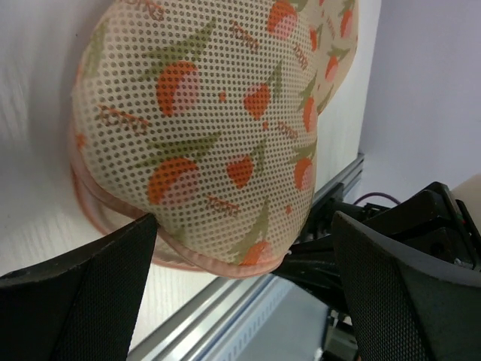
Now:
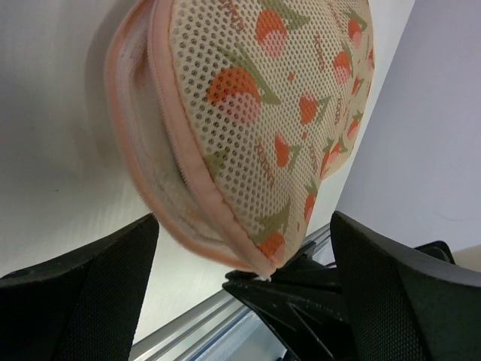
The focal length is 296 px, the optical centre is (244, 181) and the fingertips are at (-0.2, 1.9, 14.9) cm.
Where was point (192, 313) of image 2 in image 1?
[200, 298]
